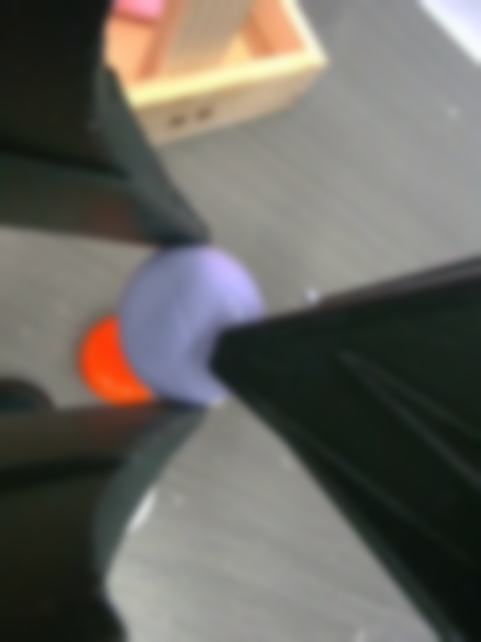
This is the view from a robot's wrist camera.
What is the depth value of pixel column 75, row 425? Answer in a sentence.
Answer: It's about 0.107 m away.
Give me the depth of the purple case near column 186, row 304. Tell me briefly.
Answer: Depth: 0.130 m.
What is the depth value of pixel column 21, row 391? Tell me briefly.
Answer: 0.221 m from the camera.
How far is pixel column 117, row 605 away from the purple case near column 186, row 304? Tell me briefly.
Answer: Just about 0.191 m.
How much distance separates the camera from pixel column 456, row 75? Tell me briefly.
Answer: Depth: 0.506 m.
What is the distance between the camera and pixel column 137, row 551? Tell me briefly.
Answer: Maybe 0.244 m.
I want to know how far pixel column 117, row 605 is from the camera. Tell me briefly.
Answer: Estimated at 0.234 m.
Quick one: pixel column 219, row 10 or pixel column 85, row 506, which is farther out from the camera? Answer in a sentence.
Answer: Pixel column 219, row 10 is farther.
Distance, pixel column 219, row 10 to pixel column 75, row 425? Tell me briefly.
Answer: About 0.224 m apart.
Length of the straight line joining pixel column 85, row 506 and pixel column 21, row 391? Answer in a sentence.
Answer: I get 0.182 m.
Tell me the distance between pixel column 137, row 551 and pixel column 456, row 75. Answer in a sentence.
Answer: My estimate is 0.565 m.
